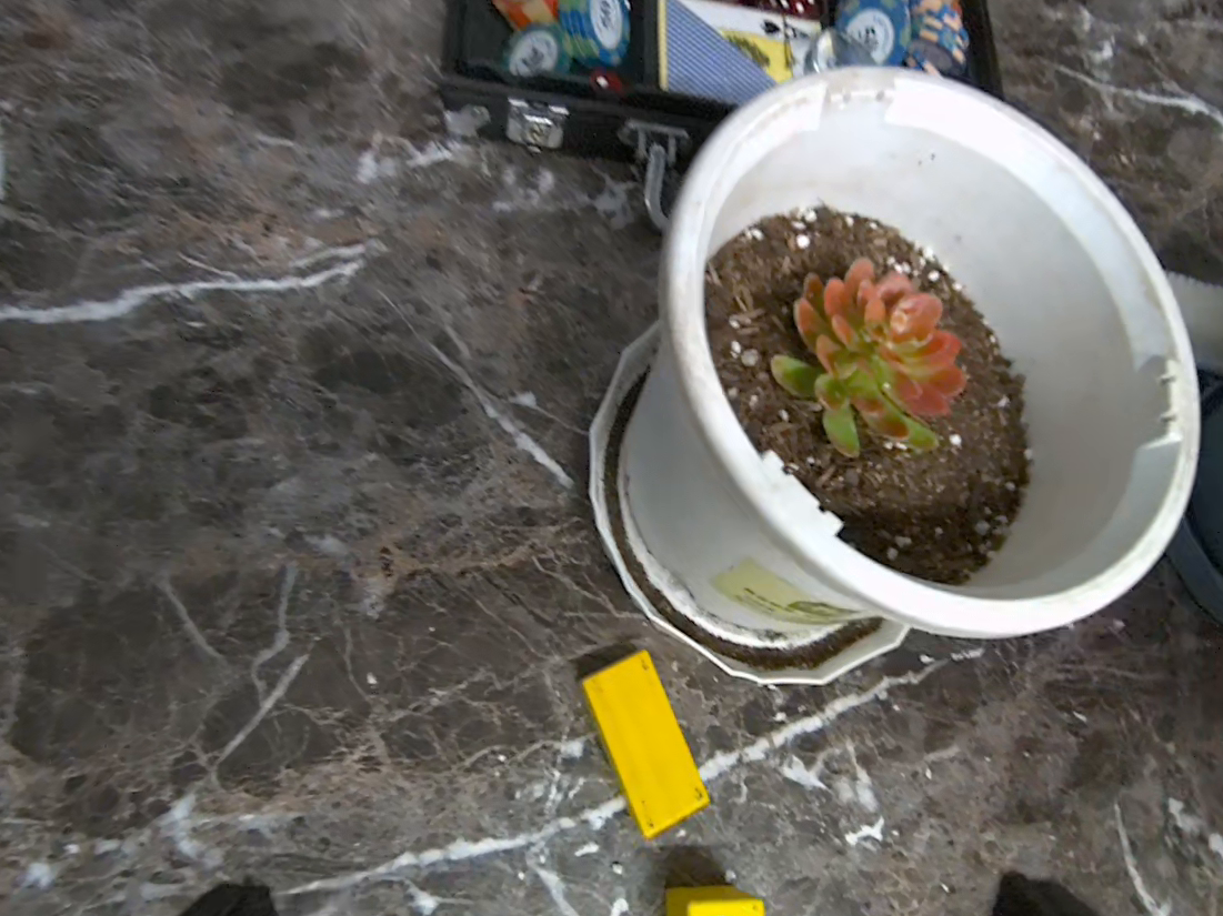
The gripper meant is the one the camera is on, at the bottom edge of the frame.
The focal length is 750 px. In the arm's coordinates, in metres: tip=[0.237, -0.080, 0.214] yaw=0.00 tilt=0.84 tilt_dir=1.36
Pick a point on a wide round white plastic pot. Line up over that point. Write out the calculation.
Wide round white plastic pot: at (1121, 305)
Spot straight below the gripper: (511, 827)
Error right in the picture ≈ 0.176 m
Error up in the picture ≈ 0.149 m
Picture right, in the arm's axes = (cos(yaw), sin(yaw)) = (cos(0.00), sin(0.00)) = (1.000, 0.000)
Picture up, in the arm's axes = (-sin(yaw), cos(yaw)) = (0.000, 1.000)
Move = error right × picture right + error up × picture up = 0.176 × (1.000, 0.000) + 0.149 × (0.000, 1.000) = (0.176, 0.149) m
New position = tip + move = (0.237, -0.080) + (0.176, 0.149) = (0.413, 0.069) m
Length of the move = √(0.176² + 0.149²) = 0.231 m
Lined up already (within 0.02 m)? 0.231 ≥ 0.02, so no
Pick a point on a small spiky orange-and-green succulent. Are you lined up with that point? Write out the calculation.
Small spiky orange-and-green succulent: at (873, 353)
Spot straight below the gripper: (511, 827)
Error right in the picture ≈ 0.099 m
Error up in the picture ≈ 0.136 m
Picture right, in the arm's axes = (cos(yaw), sin(yaw)) = (cos(0.00), sin(0.00)) = (1.000, 0.000)
Picture up, in the arm's axes = (-sin(yaw), cos(yaw)) = (0.000, 1.000)
Move = error right × picture right + error up × picture up = 0.099 × (1.000, 0.000) + 0.136 × (0.000, 1.000) = (0.099, 0.136) m
New position = tip + move = (0.237, -0.080) + (0.099, 0.136) = (0.336, 0.056) m
Length of the move = √(0.099² + 0.136²) = 0.168 m
Lined up (within 0.02 m)? 0.168 ≥ 0.02, so no
